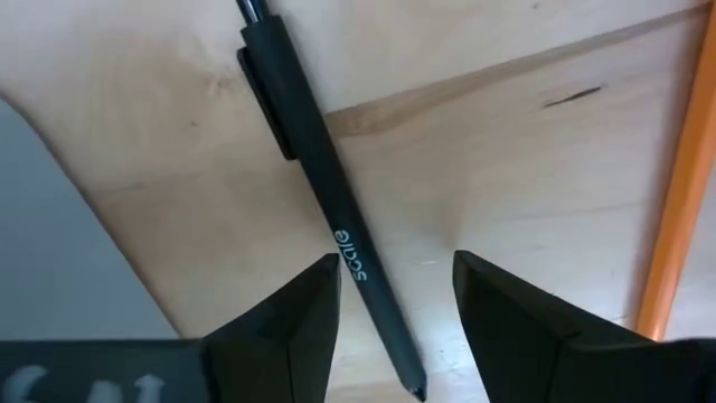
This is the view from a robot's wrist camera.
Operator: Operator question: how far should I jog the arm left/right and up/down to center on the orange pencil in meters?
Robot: right: 0.074 and up: 0.039
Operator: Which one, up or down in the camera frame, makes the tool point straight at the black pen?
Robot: up
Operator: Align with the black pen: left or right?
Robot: left
